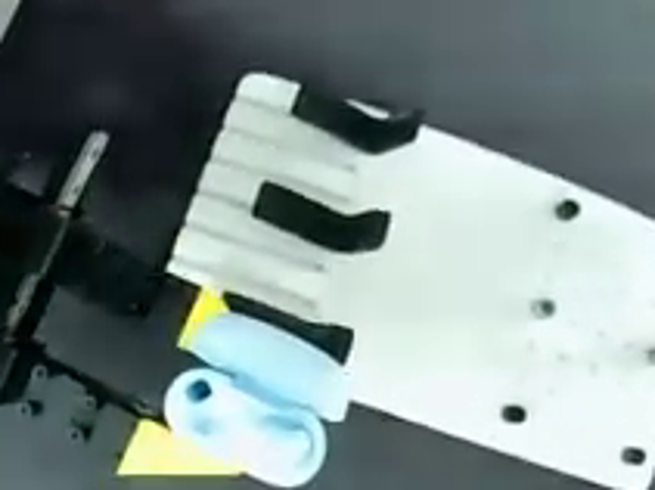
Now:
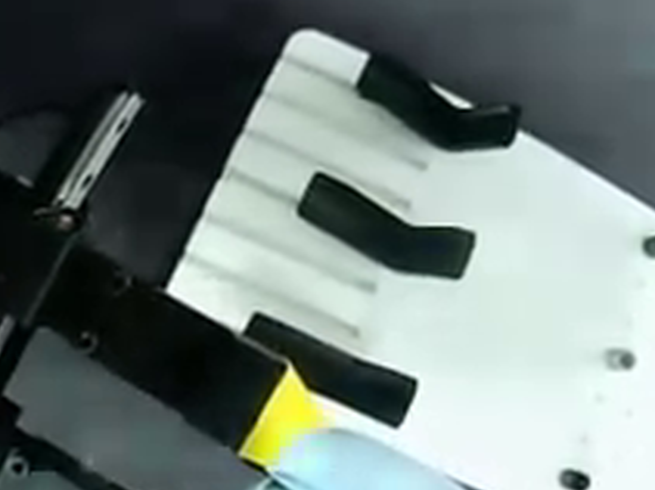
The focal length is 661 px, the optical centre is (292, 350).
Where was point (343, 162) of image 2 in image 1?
[286, 172]
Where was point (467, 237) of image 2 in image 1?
[383, 215]
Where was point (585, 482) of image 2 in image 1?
[522, 414]
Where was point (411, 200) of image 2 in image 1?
[346, 196]
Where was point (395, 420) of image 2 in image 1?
[339, 361]
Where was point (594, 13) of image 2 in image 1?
[499, 23]
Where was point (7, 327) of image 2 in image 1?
[32, 283]
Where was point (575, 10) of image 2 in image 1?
[482, 23]
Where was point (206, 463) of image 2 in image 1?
hidden
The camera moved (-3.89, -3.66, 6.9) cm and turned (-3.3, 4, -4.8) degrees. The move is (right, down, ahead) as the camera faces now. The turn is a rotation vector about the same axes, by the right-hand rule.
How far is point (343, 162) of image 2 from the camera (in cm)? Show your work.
Match in image 1: (286, 172)
Lens distortion: too large to triangulate
Depth ~ 27.4 cm
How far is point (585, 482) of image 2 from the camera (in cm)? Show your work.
Match in image 1: (522, 414)
Lens distortion: too large to triangulate
Depth ~ 27.4 cm
